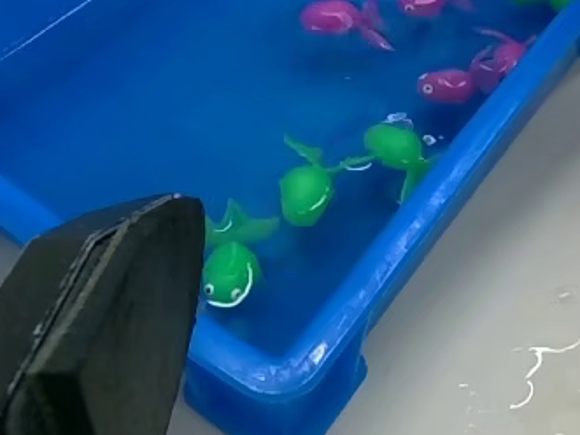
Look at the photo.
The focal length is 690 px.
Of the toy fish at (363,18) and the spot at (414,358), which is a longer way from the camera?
The toy fish at (363,18) is more distant.

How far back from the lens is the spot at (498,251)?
Maybe 25.1 cm.

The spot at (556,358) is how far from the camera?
Estimated at 22.9 cm.

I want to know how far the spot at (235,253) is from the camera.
I'd say 23.1 cm.

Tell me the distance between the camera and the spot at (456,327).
23.7 cm, roughly.

